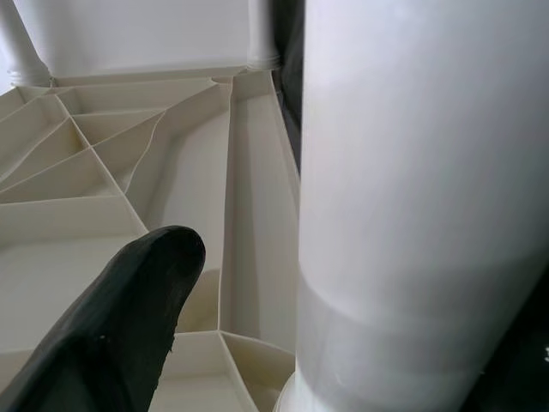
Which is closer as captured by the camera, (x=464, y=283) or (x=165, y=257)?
(x=464, y=283)

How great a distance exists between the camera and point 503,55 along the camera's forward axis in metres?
0.042

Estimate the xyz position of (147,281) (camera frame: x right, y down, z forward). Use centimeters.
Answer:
(-2.6, 1.6, 7.0)

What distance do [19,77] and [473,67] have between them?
0.628m

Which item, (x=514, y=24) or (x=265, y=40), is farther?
(x=265, y=40)

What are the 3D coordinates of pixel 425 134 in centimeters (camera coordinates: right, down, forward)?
(2.0, -0.9, 4.6)

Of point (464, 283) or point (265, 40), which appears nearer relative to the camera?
point (464, 283)

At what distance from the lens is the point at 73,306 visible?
0.065 meters

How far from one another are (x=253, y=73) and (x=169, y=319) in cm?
49.5

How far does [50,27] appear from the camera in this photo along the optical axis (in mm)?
501

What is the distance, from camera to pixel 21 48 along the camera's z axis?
49.8cm

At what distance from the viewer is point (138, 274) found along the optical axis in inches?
2.73

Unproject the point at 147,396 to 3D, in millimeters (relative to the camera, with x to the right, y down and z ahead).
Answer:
(-25, 39, 68)

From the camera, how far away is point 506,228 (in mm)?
46

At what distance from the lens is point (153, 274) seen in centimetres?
7.3

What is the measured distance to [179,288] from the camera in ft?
0.275

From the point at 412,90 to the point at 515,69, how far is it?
2.6 cm

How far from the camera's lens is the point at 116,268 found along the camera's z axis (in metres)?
0.072

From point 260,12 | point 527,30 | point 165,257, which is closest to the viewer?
point 527,30

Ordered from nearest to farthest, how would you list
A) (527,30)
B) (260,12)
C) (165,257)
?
(527,30) → (165,257) → (260,12)

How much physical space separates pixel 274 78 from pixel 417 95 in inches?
19.49

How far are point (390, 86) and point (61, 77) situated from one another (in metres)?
0.611
